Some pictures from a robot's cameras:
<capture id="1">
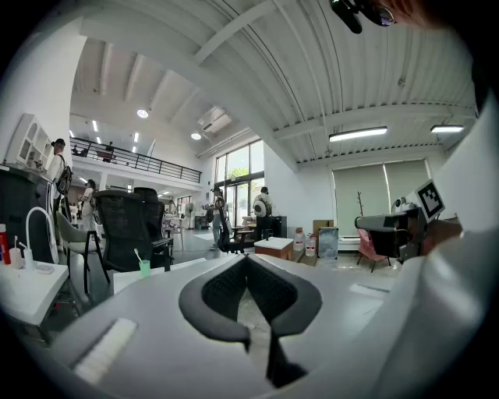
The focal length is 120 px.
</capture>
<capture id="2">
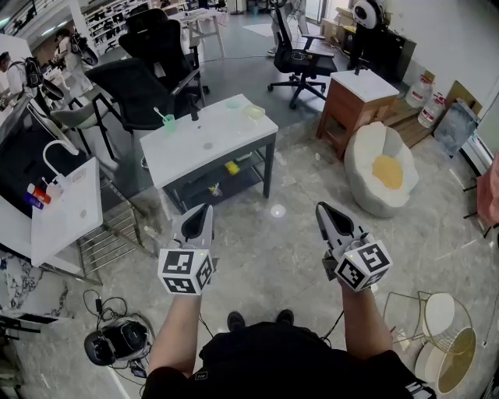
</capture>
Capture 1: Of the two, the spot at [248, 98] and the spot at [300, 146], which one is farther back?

The spot at [300, 146]

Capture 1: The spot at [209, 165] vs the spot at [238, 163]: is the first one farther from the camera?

Yes

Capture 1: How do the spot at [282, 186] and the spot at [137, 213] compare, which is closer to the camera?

The spot at [137, 213]

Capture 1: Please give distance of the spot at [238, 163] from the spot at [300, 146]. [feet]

~12.5 feet

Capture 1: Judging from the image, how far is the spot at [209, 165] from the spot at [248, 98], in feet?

~20.2 feet

